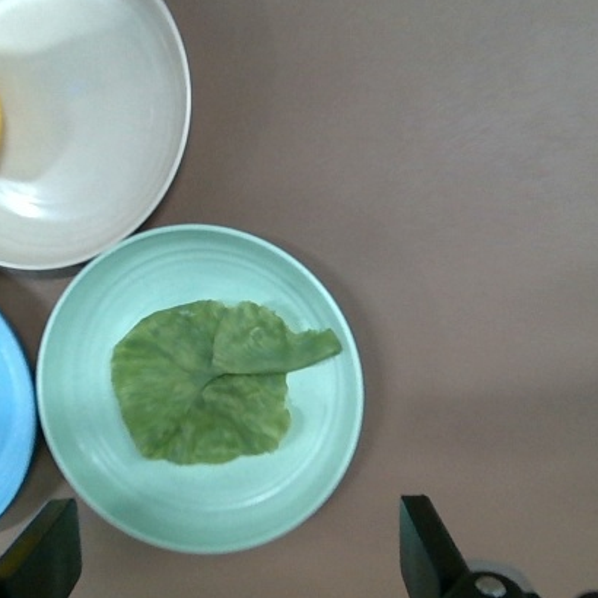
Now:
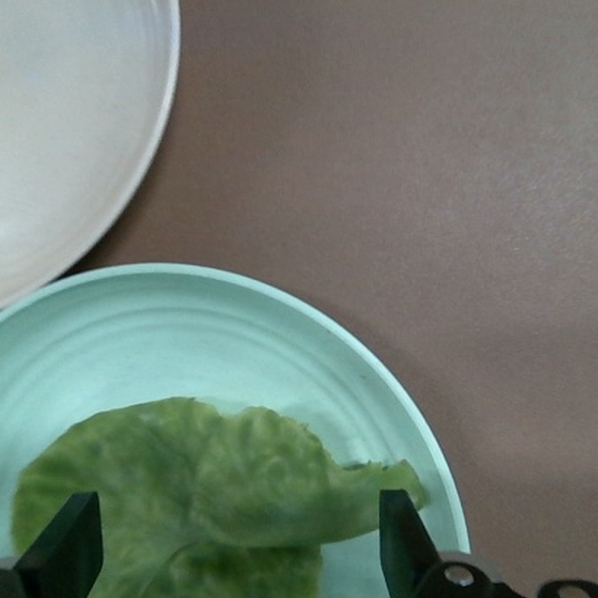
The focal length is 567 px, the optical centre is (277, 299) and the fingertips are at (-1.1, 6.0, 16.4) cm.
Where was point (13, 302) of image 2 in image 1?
[104, 251]
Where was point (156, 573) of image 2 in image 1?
[195, 398]
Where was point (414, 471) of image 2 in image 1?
[334, 334]
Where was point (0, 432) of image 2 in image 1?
[98, 326]
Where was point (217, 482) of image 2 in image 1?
[226, 342]
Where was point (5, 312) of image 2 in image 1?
[99, 257]
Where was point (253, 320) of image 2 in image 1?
[242, 254]
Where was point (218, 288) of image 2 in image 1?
[221, 236]
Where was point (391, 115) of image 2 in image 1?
[320, 128]
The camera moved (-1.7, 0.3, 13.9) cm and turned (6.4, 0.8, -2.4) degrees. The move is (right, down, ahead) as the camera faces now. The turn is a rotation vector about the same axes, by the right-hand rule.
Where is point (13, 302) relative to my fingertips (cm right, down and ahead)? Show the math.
In image 1: (104, 251)
Lens distortion: small
Without the rotation = (104, 251) rotated by (-6.4, -0.8, 2.4) degrees = (97, 307)
Parallax in x = 97 - 13 = 84 px
Pixels from centre = 97 - 277 = -180 px
Depth = (focal length · move right - pixels from centre · move ahead) / parallax = (567 · (-1.7) - (-180) · 13.9) / 84 = (-963.9 - (-2502)) / 84 = 1538.1 / 84 = 18.3 cm
Right of the camera = (x - centre x) · depth / focal length = (13 - 277) · 18.3 / 567 = -8.5 cm
Down from the camera = (y - centre y) · depth / focal length = (302 - 299) · 18.3 / 567 = 0.1 cm
From the fingertips = (right, down, depth) - fingertips = (-8.5, 0.1, 18.3) - (-1.1, 6.0, 16.4) = (-7.4, -5.9, 1.9) cm
Between the fingers? no
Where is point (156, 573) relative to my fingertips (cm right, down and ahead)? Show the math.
In image 1: (195, 398)
Lens distortion: small
Without the rotation = (195, 398) rotated by (-6.4, -0.8, 2.4) degrees = (179, 461)
Parallax in y = 461 - 573 = -112 px
Pixels from centre = 461 - 299 = 162 px
Depth = (focal length · move down - pixels from centre · move ahead) / parallax = (567 · 0.3 - 162 · 13.9) / (-112) = (170.1 - 2251.8) / (-112) = -2081.7 / (-112) = 18.6 cm
Right of the camera = (x - centre x) · depth / focal length = (156 - 277) · 18.6 / 567 = -4.0 cm
Down from the camera = (y - centre y) · depth / focal length = (573 - 299) · 18.6 / 567 = 9.0 cm
From the fingertips = (right, down, depth) - fingertips = (-4.0, 9.0, 18.6) - (-1.1, 6.0, 16.4) = (-2.9, 3.0, 2.2) cm
Between the fingers? no
